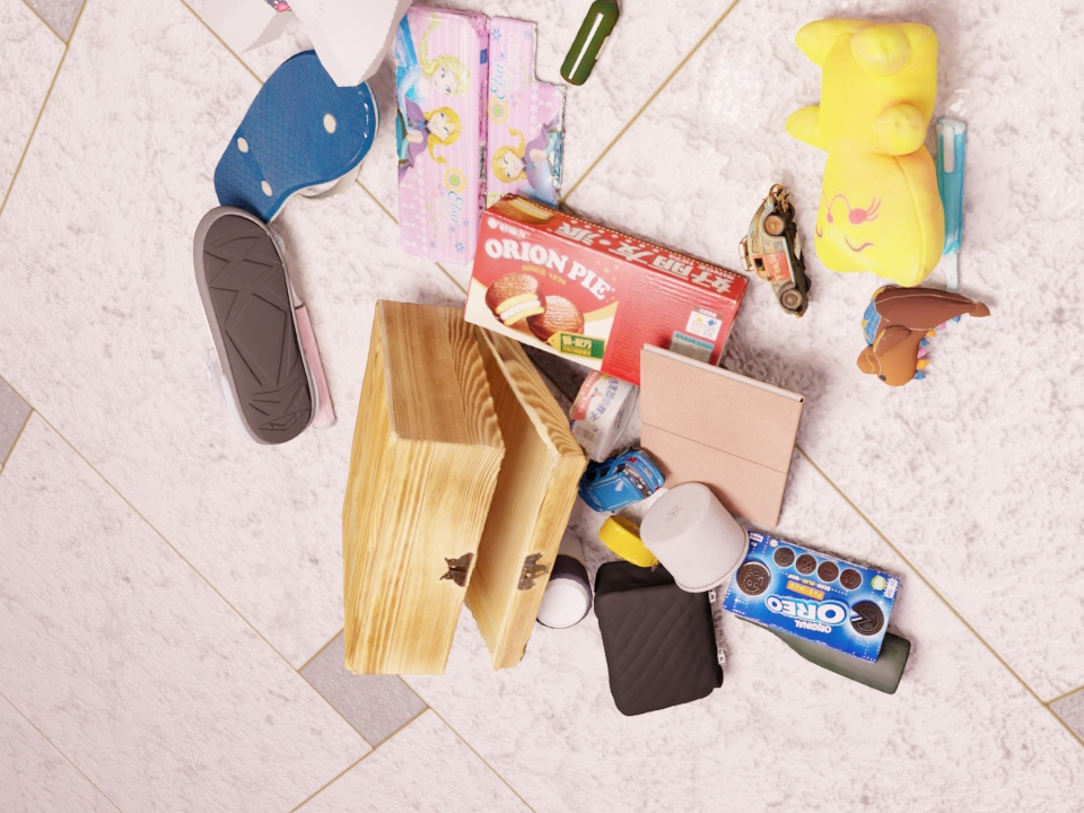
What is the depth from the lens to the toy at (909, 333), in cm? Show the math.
Edge pixels: (864, 315), (989, 315)
Actual span parallel to the image plane: about 10.2 cm
Span in the image = 989 - 864 = 125 px
Focal length: about 1040 px
Depth = focal length * actual span / span in the image = 1040 * 10.2 / 125 = 84.9 cm
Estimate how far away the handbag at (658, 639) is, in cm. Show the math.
Edge pixels: (622, 560), (653, 711)
Actual span parallel to the image plane: about 16.0 cm
Span in the image = sqrt((653 - 622)^2 + (711 - 560)^2) = 154 px
Depth = focal length * actual span / span in the image = 1040 * 16.0 / 154 = 108.1 cm
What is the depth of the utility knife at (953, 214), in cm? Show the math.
Edge pixels: (949, 118), (949, 291)
Actual span parallel to the image plane: about 13.6 cm
Span in the image = 291 - 118 = 173 px
Depth = focal length * actual span / span in the image = 1040 * 13.6 / 173 = 81.8 cm
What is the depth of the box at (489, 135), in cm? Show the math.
Edge pixels: (465, 11), (465, 264)
Actual span parallel to the image plane: about 22.9 cm
Span in the image = 264 - 11 = 253 px
Depth = focal length * actual span / span in the image = 1040 * 22.9 / 253 = 94.1 cm
